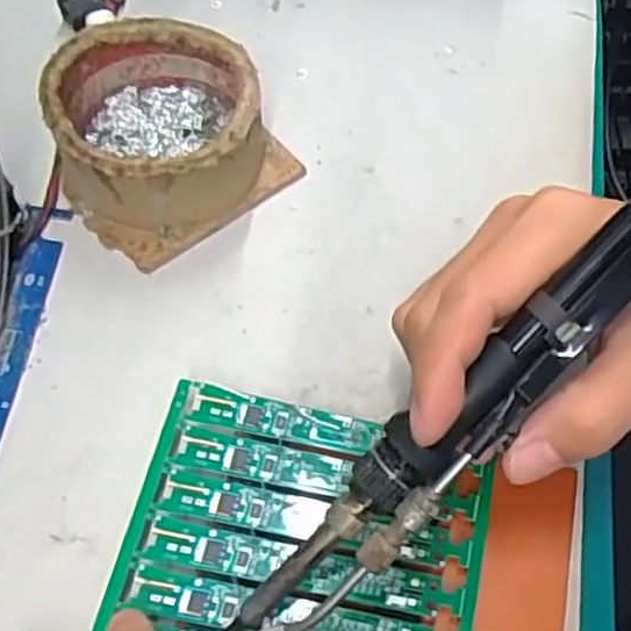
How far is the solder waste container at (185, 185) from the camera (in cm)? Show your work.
Endpoints: (83, 27), (213, 234)
Physical size ≈ 10.3 cm
Apparent size = √((213 − 83)² + (234 − 27)²) = 244 px
Focal length ≈ 800 px
Depth = focal length × physical size / apparent size = 800 × 10.3 / 244 = 33.8 cm
